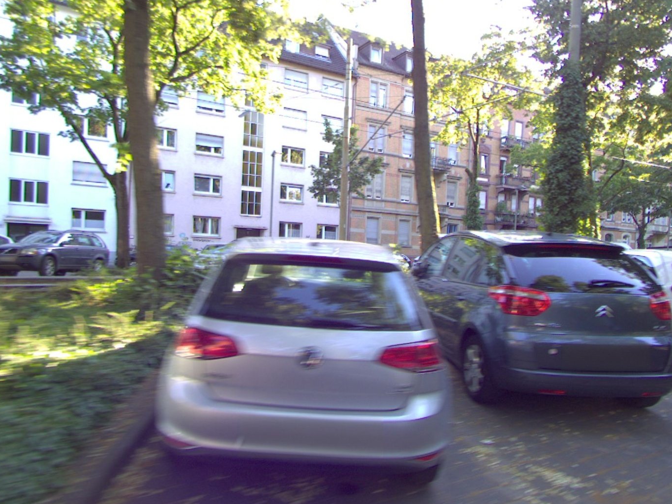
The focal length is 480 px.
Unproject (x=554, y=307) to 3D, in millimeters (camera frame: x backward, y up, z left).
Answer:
(-4246, -455, -1876)

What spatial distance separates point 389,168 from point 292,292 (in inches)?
1540

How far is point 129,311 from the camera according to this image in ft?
18.8

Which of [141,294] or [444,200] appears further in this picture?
[444,200]

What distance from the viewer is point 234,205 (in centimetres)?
3416

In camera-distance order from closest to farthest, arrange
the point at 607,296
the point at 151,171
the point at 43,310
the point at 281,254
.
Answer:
the point at 281,254 < the point at 607,296 < the point at 43,310 < the point at 151,171

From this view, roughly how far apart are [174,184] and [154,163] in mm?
26235

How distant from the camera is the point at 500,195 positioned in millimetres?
46965

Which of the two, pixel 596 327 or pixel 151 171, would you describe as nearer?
pixel 596 327

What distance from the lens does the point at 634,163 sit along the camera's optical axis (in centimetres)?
3694

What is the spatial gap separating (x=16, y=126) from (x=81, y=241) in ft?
49.0

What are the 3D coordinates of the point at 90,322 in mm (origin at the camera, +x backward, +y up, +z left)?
(-4874, -697, 2550)

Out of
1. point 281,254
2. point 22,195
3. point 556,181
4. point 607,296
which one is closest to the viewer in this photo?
point 281,254

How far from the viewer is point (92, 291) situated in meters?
7.63

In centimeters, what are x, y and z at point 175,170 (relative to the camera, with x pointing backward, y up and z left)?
(-3190, 530, 1081)

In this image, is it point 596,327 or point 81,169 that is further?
point 81,169

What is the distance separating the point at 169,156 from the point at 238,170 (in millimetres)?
4901

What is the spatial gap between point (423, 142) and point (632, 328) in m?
6.61

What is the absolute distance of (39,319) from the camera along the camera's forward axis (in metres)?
4.67

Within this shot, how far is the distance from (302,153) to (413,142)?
1087 inches

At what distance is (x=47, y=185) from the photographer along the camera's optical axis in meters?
28.0

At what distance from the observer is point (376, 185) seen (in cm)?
4063

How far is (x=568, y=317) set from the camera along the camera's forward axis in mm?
4251
